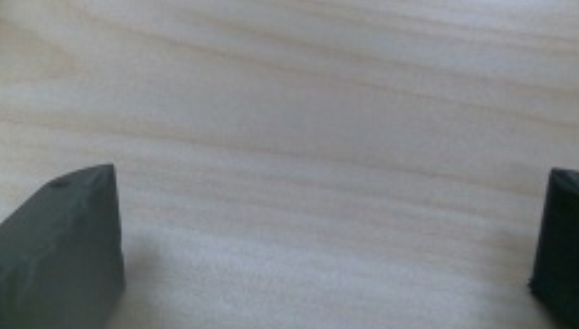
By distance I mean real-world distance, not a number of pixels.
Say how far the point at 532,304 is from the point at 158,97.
8.9 centimetres

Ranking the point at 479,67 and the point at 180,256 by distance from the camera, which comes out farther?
the point at 479,67

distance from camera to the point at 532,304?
10.4 centimetres

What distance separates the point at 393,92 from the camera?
12.7 centimetres

